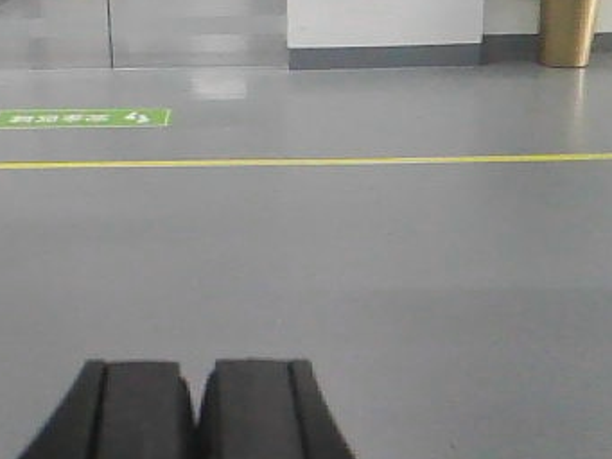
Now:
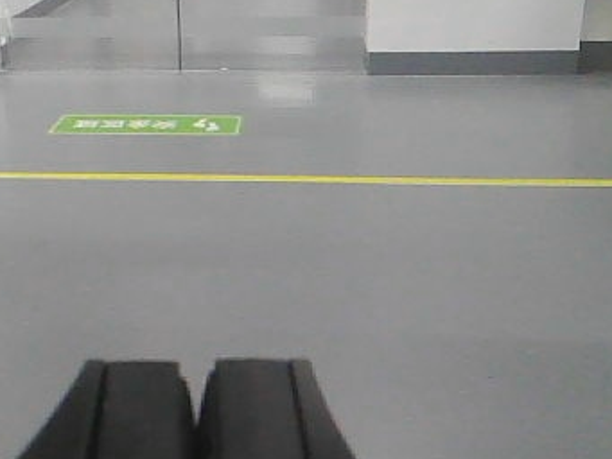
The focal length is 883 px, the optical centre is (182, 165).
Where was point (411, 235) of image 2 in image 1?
[324, 208]
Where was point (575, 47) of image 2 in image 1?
[478, 40]
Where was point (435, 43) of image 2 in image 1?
[350, 39]
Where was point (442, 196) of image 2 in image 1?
[353, 174]
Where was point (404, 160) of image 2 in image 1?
[320, 144]
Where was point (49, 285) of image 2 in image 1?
out of view
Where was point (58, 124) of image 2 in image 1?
out of view
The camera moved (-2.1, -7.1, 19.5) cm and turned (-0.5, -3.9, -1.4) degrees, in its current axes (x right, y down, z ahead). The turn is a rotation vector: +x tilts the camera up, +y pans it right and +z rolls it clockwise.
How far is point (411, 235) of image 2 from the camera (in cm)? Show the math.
Match in image 1: (324, 208)
Lens distortion: small
With the camera's turn undone = (324, 208) rotated by (0.5, 3.9, 1.4) degrees = (385, 205)
Disparity in y = 205 − 235 = -30 px
Pixels from centre = 205 − 165 = 40 px
Depth = (focal length × move down − pixels from centre × move ahead) / disparity = (883 × (-7.1) − 40 × 19.5) / (-30) = (-6269.3 − 780) / (-30) = -7049.3 / (-30) = 235.0 cm
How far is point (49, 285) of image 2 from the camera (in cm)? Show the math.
Match in image 1: out of view, so can't triangulate
Estimated depth ≈ 214.2 cm
